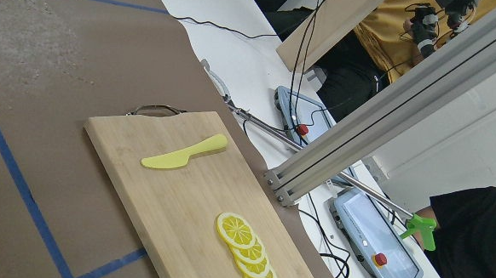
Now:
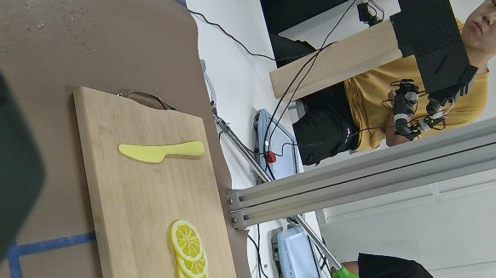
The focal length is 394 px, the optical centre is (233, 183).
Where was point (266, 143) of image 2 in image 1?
[293, 117]
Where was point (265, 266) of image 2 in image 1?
[331, 237]
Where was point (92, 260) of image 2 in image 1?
[149, 273]
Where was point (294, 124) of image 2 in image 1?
[318, 91]
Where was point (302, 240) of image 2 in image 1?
[363, 200]
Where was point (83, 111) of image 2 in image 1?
[98, 139]
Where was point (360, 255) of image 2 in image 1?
[432, 198]
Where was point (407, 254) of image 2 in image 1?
[483, 182]
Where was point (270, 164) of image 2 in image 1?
[304, 136]
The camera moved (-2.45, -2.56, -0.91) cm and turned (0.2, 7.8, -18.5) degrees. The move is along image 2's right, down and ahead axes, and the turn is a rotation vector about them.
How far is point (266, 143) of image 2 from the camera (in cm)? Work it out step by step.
In image 1: (293, 117)
Lens distortion: small
Without the rotation = (293, 117) rotated by (-0.2, -7.8, 18.5) degrees = (257, 133)
Disparity in y = 133 − 143 = -10 px
Pixels from centre = 133 − 183 = -50 px
Depth = (focal length × move down − pixels from centre × move ahead) / disparity = (394 × (-2.56) − (-50) × (-0.91)) / (-10) = (-1008.64 − 45.5) / (-10) = -1054.14 / (-10) = 105.4 cm
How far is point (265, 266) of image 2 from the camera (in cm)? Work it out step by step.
In image 1: (331, 237)
Lens distortion: small
Without the rotation = (331, 237) rotated by (-0.2, -7.8, 18.5) degrees = (255, 257)
Disparity in x = 255 − 265 = -10 px
Pixels from centre = 255 − 233 = 22 px
Depth = (focal length × move right − pixels from centre × move ahead) / disparity = (394 × (-2.45) − 22 × (-0.91)) / (-10) = (-965.3 − (-20.02)) / (-10) = -945.28 / (-10) = 94.5 cm
